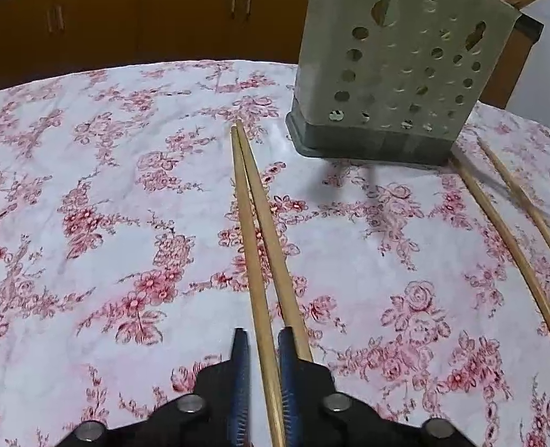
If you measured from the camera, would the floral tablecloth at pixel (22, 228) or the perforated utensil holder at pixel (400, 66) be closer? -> the floral tablecloth
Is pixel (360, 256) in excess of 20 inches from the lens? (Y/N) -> N
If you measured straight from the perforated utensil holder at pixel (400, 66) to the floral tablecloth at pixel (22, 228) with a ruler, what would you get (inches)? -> 9.6 inches
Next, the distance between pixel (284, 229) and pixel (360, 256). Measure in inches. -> 1.6 inches
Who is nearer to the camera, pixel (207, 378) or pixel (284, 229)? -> pixel (207, 378)
